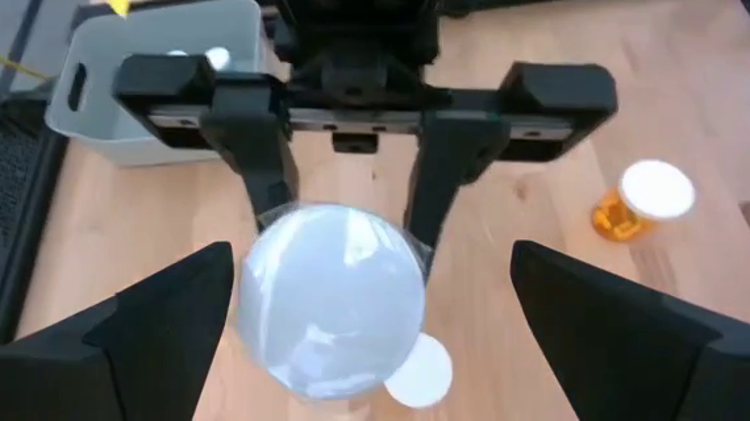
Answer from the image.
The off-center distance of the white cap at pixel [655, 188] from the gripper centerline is 212 millimetres to the right.
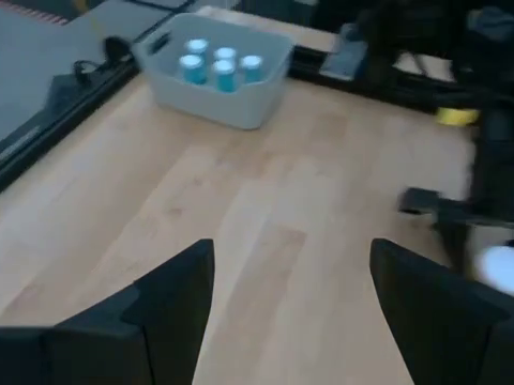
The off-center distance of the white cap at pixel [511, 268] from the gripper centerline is 200 millimetres to the right.
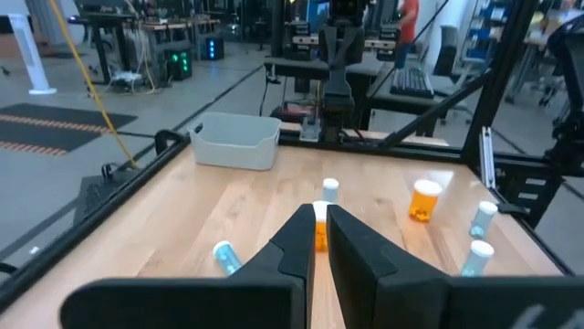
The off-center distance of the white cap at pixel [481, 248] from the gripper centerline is 236 millimetres to the right.
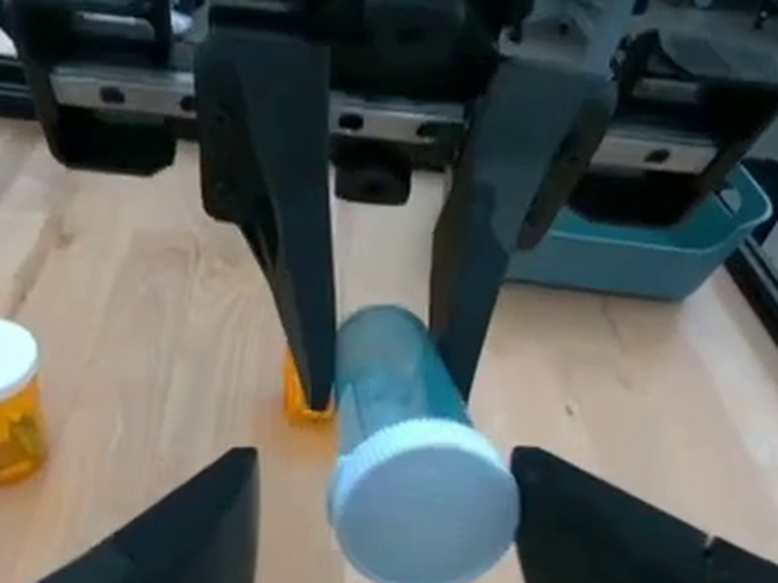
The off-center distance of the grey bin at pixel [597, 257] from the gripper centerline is 172 millimetres to the right.
